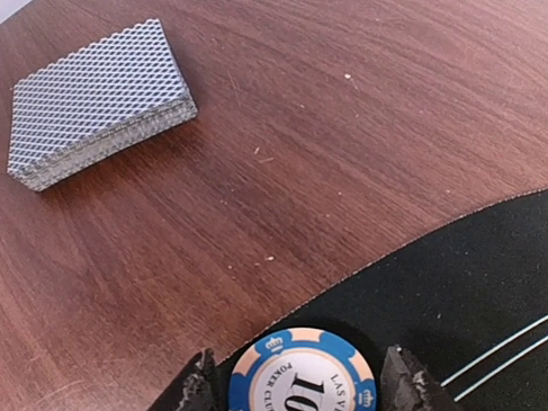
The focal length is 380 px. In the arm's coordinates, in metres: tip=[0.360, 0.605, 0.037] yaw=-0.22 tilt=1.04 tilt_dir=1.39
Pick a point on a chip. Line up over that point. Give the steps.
Chip: at (302, 383)
Going straight down, the gripper lands at: (302, 370)
Error right in the picture ≈ 0.000 m
Error up in the picture ≈ -0.004 m
Picture right, in the arm's axes = (cos(yaw), sin(yaw)) = (cos(-0.22), sin(-0.22)) = (0.976, -0.218)
Picture up, in the arm's axes = (-sin(yaw), cos(yaw)) = (0.218, 0.976)
Move = error right * picture right + error up * picture up = 0.000 * (0.976, -0.218) + (-0.004) * (0.218, 0.976) = (-0.001, -0.004) m
New position = tip + move = (0.360, 0.605) + (-0.001, -0.004) = (0.359, 0.601) m
Length of the move = sqrt((-0.001)^2 + (-0.004)^2) = 0.004 m
Lined up before the move (within 0.02 m)? 0.004 < 0.02, so yes
